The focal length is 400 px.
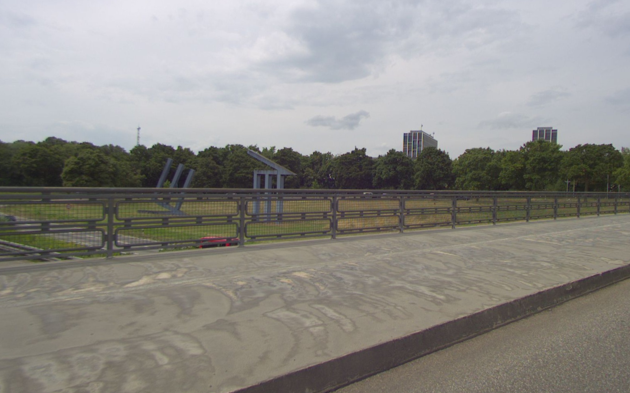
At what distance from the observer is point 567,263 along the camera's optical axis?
6691 mm

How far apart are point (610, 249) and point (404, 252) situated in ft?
15.2

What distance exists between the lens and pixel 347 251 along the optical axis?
7296 mm

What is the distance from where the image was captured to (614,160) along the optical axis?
71.1 metres

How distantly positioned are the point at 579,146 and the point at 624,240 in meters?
78.3

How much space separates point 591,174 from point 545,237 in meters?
79.7

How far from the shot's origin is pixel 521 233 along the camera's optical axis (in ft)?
34.0

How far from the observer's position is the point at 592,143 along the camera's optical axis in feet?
237

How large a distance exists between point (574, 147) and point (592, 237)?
257 feet

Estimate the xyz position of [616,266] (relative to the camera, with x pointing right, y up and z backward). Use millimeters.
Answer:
(5113, -1134, -6598)

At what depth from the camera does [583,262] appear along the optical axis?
691cm

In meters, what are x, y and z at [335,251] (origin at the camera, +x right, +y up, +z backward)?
(0.43, -0.96, -7.29)

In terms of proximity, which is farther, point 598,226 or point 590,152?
point 590,152

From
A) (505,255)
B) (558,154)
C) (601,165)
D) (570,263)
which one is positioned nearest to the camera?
(570,263)

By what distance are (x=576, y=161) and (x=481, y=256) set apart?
81642mm

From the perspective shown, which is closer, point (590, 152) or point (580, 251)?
point (580, 251)

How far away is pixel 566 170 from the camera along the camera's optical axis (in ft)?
244

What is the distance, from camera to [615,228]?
12.2 metres

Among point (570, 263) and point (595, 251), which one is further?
point (595, 251)

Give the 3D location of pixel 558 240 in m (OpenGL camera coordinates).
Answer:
(5.75, -0.99, -9.21)

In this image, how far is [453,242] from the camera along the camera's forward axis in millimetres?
8519

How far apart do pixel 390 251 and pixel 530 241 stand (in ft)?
12.9

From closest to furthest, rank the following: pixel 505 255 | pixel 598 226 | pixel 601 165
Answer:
pixel 505 255 → pixel 598 226 → pixel 601 165
